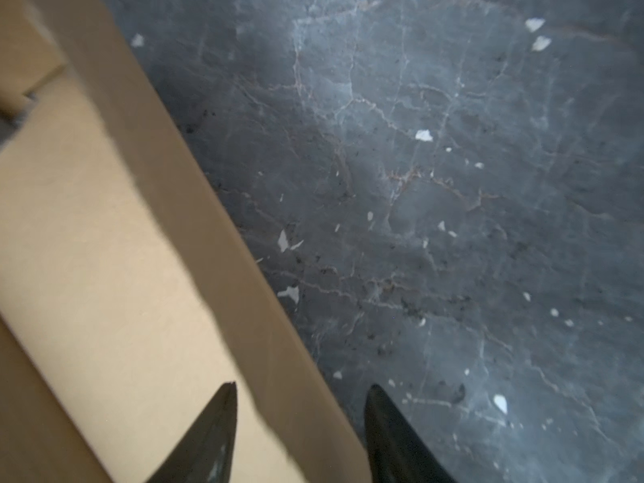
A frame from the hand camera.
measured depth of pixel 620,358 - 130 mm
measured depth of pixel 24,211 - 125 mm
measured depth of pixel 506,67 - 115 mm
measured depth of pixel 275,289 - 134 mm
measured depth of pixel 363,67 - 118 mm
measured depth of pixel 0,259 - 131 mm
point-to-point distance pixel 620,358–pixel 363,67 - 163 mm
